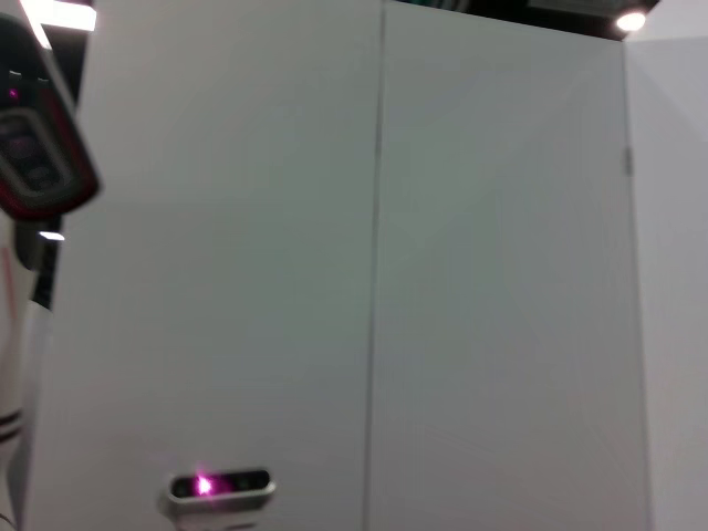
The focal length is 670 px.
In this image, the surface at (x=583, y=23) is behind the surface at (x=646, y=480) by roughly one hundred sixty-two centimetres.
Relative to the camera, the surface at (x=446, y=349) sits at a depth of eighty-nine centimetres.
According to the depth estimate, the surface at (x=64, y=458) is seventy-eight centimetres from the camera.
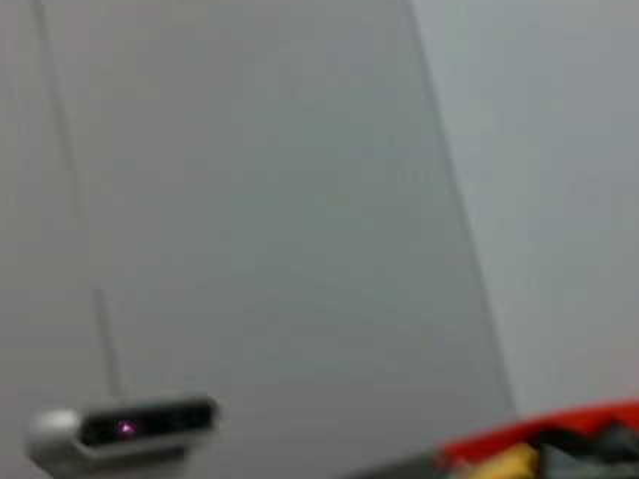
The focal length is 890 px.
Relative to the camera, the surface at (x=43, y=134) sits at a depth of eighty-one centimetres.
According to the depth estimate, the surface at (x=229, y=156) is eighty-seven centimetres from the camera.
